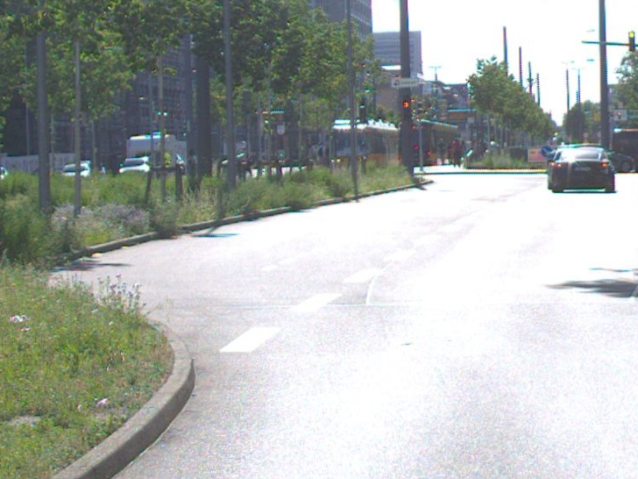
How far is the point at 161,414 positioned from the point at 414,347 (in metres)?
7.08

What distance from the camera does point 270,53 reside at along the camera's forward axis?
68.1m

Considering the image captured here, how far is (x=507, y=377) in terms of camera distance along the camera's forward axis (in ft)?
67.2

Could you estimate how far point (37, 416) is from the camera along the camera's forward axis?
16.7m

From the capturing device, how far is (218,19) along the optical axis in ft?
225

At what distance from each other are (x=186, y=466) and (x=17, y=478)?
161cm

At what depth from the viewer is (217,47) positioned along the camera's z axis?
224 ft

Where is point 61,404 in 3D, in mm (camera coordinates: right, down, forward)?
(-1444, 923, 17047)

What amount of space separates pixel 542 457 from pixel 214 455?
1.66 metres

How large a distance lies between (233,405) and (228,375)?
2.41 metres

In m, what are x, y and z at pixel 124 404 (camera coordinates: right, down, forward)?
(-1.10, 0.93, 17.09)

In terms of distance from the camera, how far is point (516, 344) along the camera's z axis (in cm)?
2399

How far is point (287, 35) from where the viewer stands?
68.1 meters

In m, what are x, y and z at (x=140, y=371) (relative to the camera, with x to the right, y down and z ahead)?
(-1.14, 0.84, 19.39)

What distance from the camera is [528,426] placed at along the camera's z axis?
16.9 meters

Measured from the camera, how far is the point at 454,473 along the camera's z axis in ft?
47.4

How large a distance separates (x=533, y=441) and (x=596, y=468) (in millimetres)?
1327
